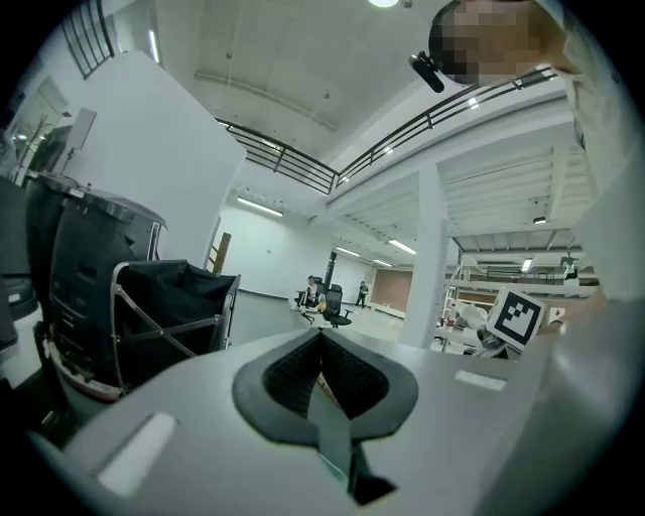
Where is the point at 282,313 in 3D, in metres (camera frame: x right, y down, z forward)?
(-0.833, 1.197, 2.980)

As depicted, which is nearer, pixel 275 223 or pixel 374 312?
pixel 275 223

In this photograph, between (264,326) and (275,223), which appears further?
(275,223)

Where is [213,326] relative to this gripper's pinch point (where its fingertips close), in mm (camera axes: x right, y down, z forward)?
(-430, 216, 372)

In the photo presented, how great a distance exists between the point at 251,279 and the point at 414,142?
14.158ft

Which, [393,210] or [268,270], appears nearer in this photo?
[393,210]

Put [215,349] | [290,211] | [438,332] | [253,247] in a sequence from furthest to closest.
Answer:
1. [290,211]
2. [253,247]
3. [438,332]
4. [215,349]

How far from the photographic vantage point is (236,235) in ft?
11.912

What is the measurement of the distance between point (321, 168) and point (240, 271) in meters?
3.461

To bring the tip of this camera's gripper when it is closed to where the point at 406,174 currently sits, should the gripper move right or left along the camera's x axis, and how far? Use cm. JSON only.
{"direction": "right", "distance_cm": 100.9}

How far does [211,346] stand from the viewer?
0.477 m

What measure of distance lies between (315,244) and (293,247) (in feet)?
2.377

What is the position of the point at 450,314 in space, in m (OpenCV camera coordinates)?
(1.085, 0.501, 1.024)

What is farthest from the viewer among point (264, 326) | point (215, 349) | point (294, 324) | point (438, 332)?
point (294, 324)

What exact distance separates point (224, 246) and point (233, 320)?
1324 mm

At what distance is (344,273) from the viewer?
498.1 cm

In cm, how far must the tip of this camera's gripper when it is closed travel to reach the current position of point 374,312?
530.8

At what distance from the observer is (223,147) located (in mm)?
1174

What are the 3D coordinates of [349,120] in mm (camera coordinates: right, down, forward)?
(826, -4305, 3852)

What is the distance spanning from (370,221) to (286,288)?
9.645ft

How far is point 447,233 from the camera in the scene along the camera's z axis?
1131mm

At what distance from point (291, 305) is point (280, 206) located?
2715mm

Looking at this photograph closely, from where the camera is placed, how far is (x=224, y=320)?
1.599 ft

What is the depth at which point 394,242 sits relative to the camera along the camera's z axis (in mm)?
3605

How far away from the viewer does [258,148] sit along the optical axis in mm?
2811

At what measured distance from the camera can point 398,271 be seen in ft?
15.862

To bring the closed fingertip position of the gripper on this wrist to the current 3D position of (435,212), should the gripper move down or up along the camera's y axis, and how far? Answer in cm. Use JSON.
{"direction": "up", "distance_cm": 46.2}
